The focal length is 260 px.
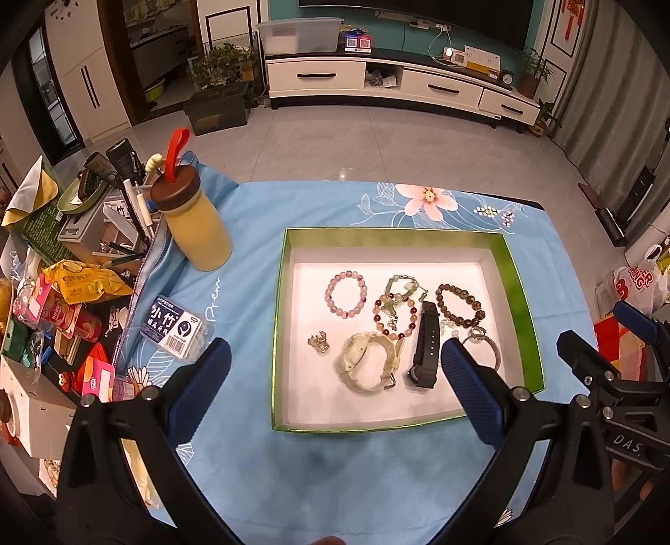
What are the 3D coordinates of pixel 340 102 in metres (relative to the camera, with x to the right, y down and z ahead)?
(0.037, -1.086, 1.468)

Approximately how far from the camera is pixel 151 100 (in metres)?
1.795

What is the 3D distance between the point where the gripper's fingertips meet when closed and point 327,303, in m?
0.176

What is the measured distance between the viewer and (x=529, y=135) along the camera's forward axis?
1.581 m

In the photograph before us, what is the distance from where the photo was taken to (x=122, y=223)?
0.266 meters

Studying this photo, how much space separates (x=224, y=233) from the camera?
0.323 m

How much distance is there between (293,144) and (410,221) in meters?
1.076

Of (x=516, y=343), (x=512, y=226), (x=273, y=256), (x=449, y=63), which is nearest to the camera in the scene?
(x=516, y=343)

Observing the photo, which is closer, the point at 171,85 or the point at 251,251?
the point at 251,251

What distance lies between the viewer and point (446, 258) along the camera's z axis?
1.074 feet

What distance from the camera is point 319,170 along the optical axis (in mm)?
1120

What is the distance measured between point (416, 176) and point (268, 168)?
2.299 ft

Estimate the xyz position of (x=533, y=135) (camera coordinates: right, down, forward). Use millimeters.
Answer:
(1816, -1192, 1589)

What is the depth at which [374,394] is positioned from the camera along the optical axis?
25.2 cm

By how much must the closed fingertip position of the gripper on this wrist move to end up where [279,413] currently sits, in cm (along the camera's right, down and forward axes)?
(-4.9, 9.8, 6.9)

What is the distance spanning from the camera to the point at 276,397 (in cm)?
19.5

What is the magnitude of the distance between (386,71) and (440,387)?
1788 millimetres

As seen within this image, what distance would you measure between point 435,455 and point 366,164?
3.838 feet

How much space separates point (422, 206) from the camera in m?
0.402

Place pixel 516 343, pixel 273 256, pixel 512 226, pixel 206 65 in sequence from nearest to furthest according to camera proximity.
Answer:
pixel 516 343
pixel 273 256
pixel 512 226
pixel 206 65

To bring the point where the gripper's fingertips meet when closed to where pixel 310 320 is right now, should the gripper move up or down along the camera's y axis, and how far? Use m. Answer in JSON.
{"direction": "down", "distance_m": 0.028}

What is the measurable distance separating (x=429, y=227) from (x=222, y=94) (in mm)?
1499

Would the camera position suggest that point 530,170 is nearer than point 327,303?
No

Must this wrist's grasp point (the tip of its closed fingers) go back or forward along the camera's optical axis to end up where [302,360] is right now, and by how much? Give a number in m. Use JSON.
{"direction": "forward", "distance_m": 0.140}

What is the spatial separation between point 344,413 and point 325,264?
0.184m

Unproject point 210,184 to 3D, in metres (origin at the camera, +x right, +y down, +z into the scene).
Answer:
(-0.186, -0.123, 0.342)

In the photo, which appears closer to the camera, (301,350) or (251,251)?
(301,350)
